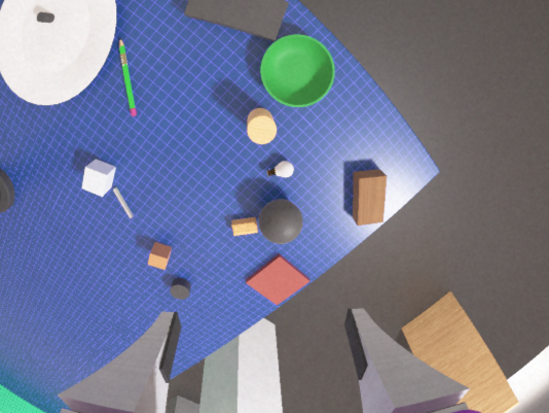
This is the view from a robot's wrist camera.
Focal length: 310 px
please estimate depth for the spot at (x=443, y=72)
About 1.135 m
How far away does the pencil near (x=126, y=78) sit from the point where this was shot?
About 0.368 m
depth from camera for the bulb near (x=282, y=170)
About 0.435 m
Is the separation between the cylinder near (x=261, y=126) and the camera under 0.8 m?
Yep
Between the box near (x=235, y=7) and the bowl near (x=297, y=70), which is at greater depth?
The bowl
